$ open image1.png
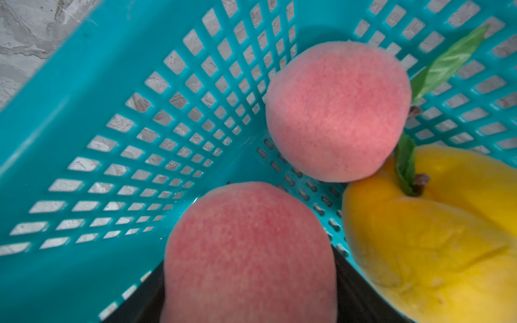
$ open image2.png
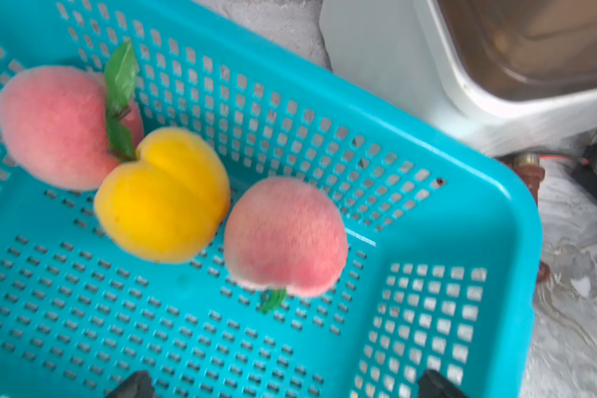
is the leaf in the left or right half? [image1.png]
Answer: Right.
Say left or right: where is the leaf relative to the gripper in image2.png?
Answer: Left.
